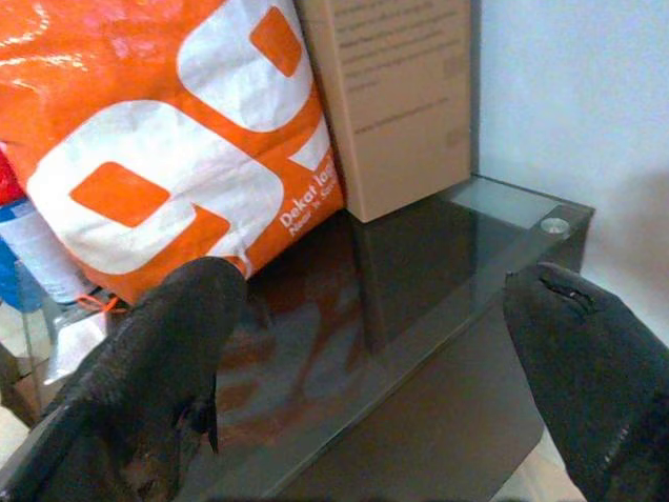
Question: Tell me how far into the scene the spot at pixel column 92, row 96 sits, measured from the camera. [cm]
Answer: It's about 33.1 cm away.

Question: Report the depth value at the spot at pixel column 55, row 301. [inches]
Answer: About 20.5 in from the camera.

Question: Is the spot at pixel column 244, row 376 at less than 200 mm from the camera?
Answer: no

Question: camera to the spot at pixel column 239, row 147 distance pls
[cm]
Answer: Roughly 40.6 cm from the viewpoint.

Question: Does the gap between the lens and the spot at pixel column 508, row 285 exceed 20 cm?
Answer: no

